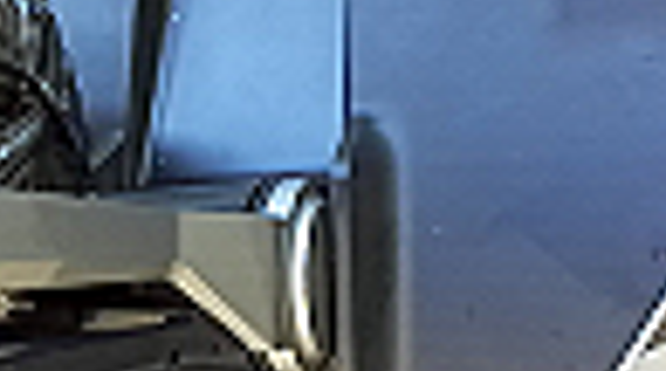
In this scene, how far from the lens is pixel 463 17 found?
416 millimetres

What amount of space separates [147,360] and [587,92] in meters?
0.301

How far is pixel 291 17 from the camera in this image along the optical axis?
48.4 centimetres

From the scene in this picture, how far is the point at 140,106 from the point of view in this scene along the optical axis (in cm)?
51.0

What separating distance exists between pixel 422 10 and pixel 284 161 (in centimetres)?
14.1

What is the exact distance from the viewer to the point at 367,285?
15.95 inches

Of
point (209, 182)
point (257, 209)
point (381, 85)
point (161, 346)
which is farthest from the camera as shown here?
point (209, 182)

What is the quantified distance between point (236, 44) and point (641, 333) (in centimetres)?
34.7

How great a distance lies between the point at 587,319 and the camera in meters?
0.379

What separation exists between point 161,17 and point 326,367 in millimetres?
324

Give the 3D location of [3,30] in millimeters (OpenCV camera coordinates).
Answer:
(-190, -90, 344)

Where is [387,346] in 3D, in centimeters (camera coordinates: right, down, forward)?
(3.4, 10.3, 39.8)

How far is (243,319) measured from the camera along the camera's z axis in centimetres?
30.6

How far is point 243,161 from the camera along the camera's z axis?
1.554 ft

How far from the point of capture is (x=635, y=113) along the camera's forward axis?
0.387 m

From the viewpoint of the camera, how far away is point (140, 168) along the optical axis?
50.6cm

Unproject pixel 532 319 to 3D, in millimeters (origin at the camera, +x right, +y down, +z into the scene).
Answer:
(119, 81, 385)

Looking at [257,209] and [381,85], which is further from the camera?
[381,85]

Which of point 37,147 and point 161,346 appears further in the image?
point 37,147

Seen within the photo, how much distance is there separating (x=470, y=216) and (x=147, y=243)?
0.734 feet

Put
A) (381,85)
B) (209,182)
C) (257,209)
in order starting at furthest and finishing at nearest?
1. (209,182)
2. (381,85)
3. (257,209)

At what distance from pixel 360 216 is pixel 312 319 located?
0.079 m
